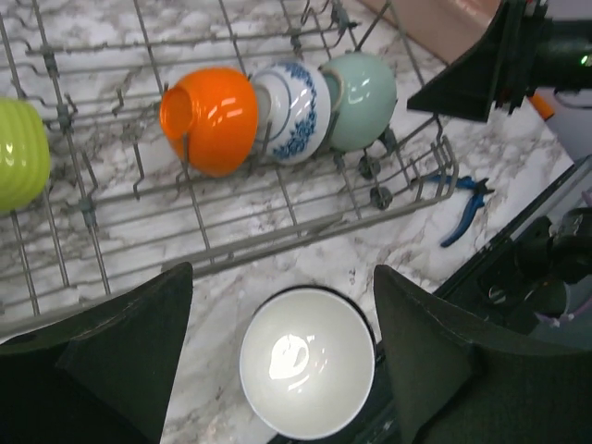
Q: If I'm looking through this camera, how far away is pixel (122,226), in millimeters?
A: 417 millimeters.
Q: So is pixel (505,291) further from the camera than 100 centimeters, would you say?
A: No.
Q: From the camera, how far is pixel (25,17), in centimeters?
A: 44.2 centimeters.
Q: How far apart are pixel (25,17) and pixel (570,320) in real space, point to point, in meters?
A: 0.887 meters.
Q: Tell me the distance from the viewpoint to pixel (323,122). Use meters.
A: 0.392 meters.
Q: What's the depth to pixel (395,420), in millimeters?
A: 456 millimeters.
